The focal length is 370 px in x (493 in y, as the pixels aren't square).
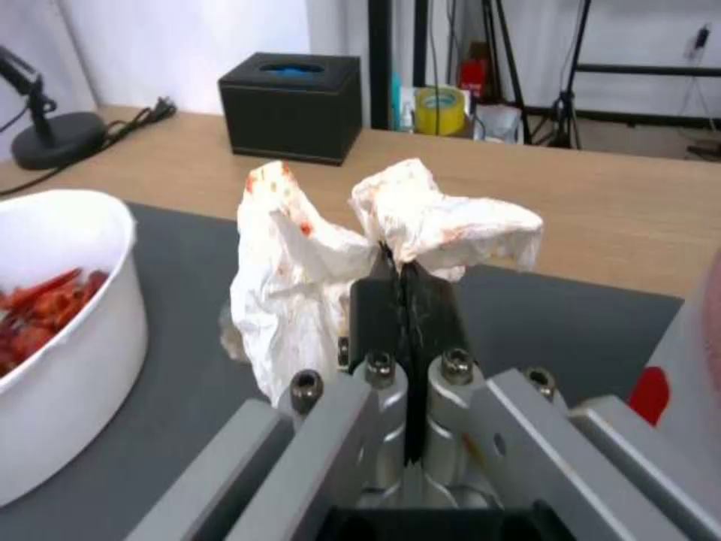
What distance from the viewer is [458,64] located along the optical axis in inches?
90.15

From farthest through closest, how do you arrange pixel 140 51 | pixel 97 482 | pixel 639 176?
pixel 140 51
pixel 639 176
pixel 97 482

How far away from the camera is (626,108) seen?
7.949 feet

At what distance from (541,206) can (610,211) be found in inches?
3.38

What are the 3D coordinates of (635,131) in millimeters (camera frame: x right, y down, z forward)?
(1748, -649, 2295)

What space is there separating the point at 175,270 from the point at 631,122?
2901 mm

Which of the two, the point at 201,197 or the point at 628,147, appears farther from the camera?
the point at 628,147

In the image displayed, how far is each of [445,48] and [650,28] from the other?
161.8 centimetres

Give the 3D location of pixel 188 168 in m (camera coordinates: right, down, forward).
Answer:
(-0.282, -0.123, 0.598)

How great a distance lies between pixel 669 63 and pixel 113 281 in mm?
3111

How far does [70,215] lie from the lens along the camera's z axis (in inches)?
14.42

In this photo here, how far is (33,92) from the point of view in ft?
2.02

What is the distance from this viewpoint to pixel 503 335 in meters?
0.35

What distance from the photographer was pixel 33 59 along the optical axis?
74.0 cm

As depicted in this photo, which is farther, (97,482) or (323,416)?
(97,482)

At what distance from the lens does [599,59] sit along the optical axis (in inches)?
93.73

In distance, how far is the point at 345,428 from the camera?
0.07 m

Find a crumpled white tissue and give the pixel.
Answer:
(315,255)
